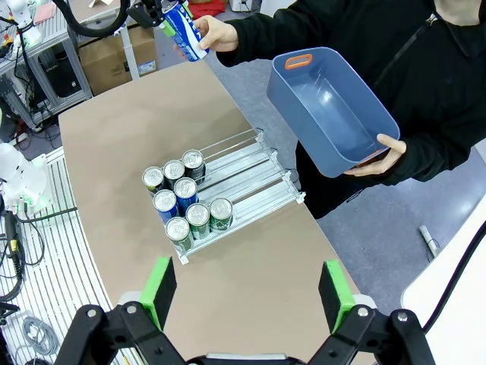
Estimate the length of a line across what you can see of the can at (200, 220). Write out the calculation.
Actual size ~ 4.4 cm
Edges: (188, 221), (208, 220)
Size in the image = sqrt((208 - 188)**2 + (221 - 220)**2) = 20 px
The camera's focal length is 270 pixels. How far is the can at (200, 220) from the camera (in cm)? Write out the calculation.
Distance = focal length * actual size / size in the image = 270 * 4.4 / 20 = 59.4 cm
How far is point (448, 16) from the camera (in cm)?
38.7
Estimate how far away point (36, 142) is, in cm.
169.1
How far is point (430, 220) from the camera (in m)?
1.830
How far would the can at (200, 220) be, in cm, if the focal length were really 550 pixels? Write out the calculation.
Distance = focal length * actual size / size in the image = 550 * 4.4 / 20 = 121.0 cm
